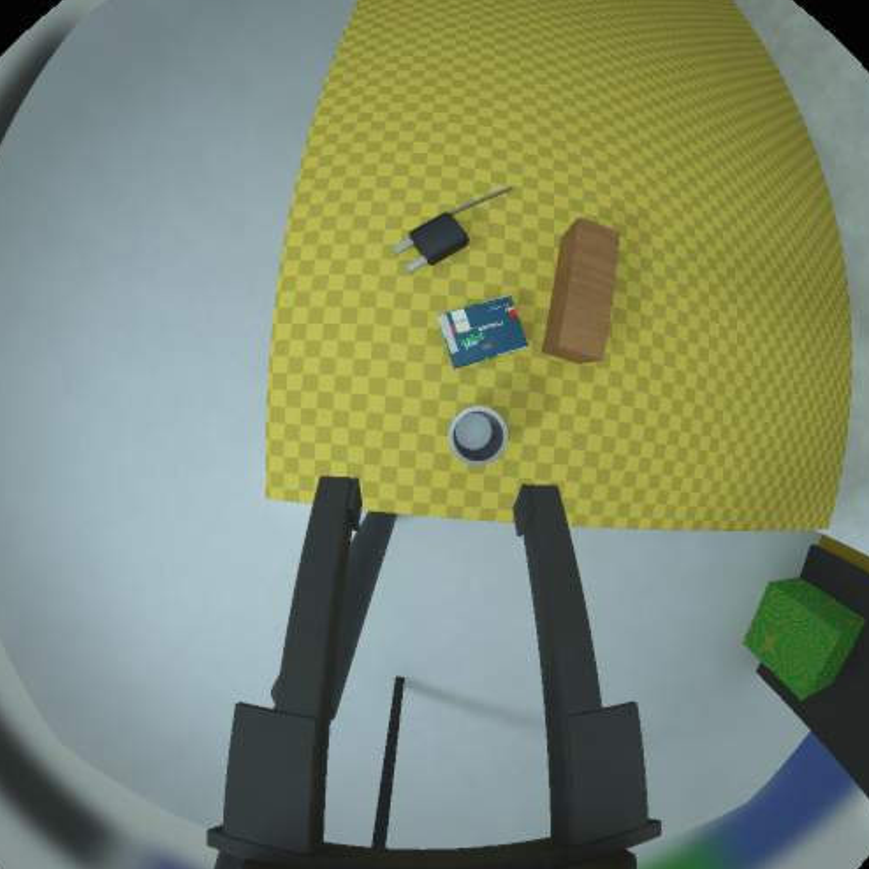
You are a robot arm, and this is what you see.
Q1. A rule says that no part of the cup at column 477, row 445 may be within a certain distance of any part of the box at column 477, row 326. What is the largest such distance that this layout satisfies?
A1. 4cm

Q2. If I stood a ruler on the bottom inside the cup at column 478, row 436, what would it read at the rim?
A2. 4cm

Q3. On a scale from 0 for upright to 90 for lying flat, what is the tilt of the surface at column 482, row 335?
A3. 90 deg

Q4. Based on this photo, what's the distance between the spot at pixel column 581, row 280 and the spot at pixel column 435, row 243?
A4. 13cm

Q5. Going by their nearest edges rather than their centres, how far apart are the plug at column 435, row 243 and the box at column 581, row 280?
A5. 9cm

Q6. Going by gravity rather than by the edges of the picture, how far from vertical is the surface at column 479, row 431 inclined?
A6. 89 deg

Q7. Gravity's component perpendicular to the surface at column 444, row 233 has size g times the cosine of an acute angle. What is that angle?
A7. 0 deg

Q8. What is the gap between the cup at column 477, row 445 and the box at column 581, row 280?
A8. 7cm

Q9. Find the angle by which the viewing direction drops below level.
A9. 84 deg

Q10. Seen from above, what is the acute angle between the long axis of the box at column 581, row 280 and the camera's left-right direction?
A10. 78 deg

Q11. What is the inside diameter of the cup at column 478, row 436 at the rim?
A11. 4cm

